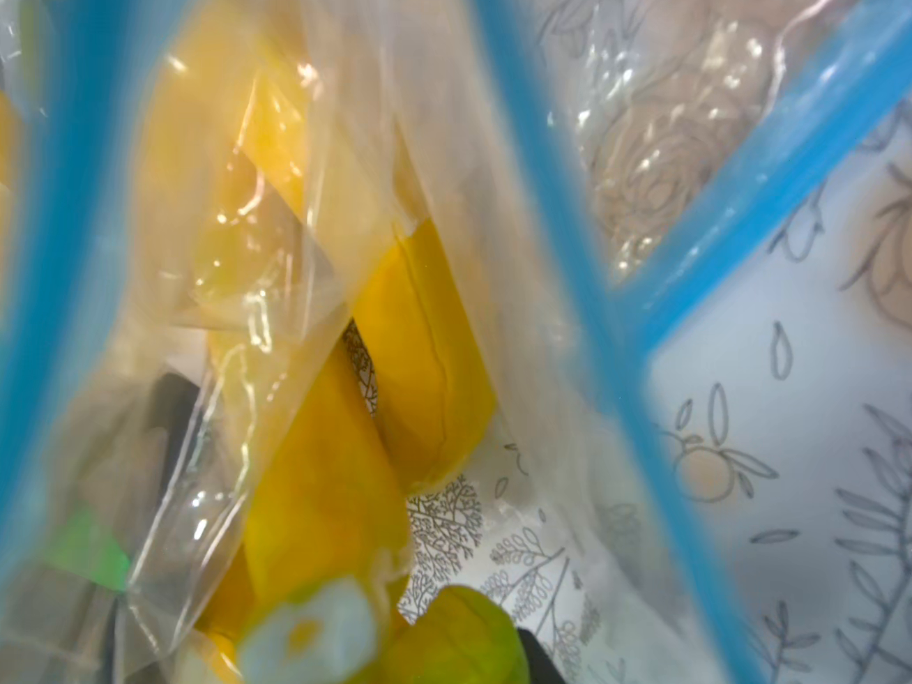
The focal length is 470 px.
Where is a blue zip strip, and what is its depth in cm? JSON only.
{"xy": [892, 41], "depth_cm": 6.2}
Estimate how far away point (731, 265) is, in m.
0.079
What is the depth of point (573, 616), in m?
0.112
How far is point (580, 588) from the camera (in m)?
0.110
